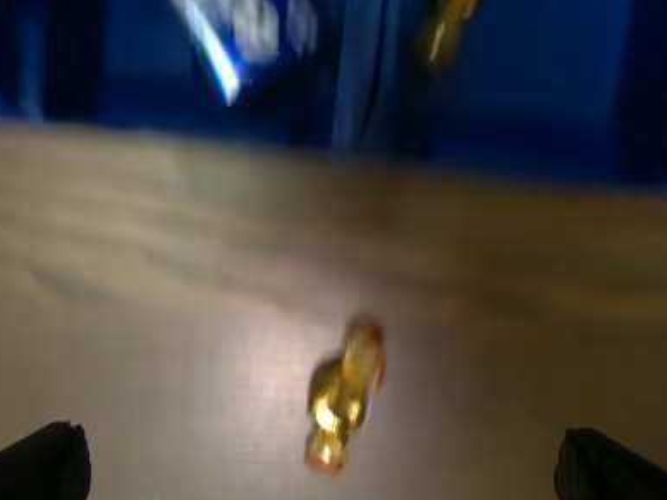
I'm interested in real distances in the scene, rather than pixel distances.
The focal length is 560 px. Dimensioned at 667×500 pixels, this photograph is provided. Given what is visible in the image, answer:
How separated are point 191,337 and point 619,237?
0.17 m

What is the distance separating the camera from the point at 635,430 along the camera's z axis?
226 mm

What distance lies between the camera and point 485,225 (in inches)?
8.46

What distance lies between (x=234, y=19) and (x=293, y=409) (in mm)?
143

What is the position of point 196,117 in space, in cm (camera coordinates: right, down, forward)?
(-4.4, -4.3, 18.1)

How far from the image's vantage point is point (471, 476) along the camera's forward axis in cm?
22.6

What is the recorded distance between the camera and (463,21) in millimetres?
201

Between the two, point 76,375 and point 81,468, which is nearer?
point 81,468

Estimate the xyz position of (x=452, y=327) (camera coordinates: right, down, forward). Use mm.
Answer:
(46, 30, 219)

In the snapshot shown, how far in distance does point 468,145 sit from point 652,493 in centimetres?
13.2

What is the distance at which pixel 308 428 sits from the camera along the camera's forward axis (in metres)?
0.22

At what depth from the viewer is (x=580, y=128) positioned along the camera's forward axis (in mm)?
205

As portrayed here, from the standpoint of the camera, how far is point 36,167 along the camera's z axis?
0.681ft

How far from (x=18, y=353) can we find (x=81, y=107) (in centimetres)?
10.2

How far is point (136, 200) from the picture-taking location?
0.689 ft

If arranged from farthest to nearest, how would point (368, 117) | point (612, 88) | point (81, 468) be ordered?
point (612, 88) > point (368, 117) > point (81, 468)

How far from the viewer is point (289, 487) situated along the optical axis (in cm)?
22.4

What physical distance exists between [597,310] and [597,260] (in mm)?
20

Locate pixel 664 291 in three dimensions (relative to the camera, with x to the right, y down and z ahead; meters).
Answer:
(0.129, 0.016, 0.220)

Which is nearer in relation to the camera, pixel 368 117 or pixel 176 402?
pixel 368 117

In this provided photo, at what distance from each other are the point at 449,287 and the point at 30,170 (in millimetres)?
164

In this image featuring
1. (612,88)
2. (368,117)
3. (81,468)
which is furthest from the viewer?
(612,88)

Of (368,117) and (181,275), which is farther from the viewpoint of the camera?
(181,275)
